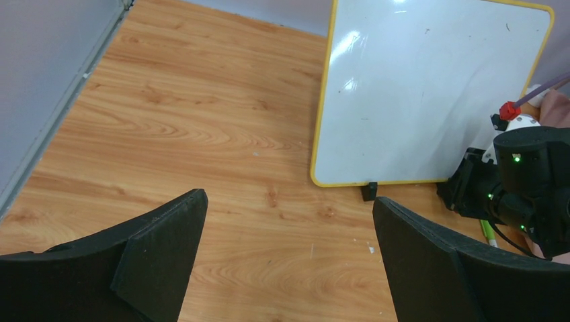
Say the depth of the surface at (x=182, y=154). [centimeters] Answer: 44.1 centimeters.
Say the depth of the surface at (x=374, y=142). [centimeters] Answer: 42.9 centimeters.
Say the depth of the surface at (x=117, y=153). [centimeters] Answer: 41.9 centimeters.
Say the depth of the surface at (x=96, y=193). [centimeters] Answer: 38.4 centimeters.
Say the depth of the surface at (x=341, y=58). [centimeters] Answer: 36.7 centimeters.
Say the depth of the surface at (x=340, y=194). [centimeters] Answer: 47.0 centimeters.
